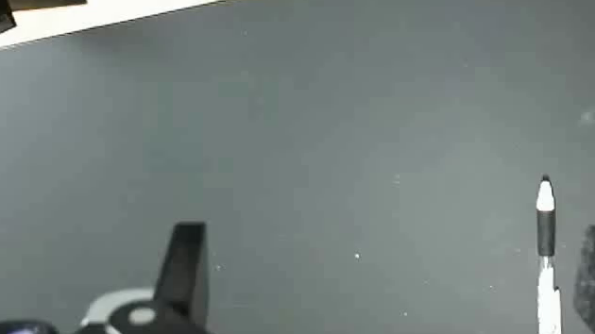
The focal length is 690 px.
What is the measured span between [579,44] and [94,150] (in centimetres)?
38.0

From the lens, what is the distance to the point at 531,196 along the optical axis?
1.599 feet

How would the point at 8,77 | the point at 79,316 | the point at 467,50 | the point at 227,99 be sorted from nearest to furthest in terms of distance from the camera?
the point at 467,50 < the point at 227,99 < the point at 8,77 < the point at 79,316

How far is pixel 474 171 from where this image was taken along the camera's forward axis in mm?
492

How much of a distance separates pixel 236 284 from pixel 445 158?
0.21 metres

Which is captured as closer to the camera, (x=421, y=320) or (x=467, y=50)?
(x=467, y=50)

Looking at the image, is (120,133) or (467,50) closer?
(467,50)

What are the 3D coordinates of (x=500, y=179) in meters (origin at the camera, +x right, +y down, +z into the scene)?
(0.141, 0.009, 0.490)

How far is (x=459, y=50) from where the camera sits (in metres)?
0.47

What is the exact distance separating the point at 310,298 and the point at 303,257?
3.8cm

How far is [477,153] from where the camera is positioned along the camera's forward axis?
19.19 inches

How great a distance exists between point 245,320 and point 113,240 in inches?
5.34

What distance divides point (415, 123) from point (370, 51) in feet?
0.20

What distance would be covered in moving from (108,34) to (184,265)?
446 mm

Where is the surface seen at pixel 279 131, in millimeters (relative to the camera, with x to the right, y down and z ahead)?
(-14, -27, 525)

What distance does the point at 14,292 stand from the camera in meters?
0.66

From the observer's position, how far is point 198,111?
0.54 metres

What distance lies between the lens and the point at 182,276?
0.13 meters

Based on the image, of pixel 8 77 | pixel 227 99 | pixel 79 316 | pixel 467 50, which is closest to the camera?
pixel 467 50

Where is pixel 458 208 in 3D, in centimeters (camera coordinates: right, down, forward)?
(11.5, 3.0, 50.4)

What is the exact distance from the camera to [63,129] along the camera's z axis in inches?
22.98

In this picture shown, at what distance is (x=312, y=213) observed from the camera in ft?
1.77

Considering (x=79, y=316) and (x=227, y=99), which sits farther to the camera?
(x=79, y=316)
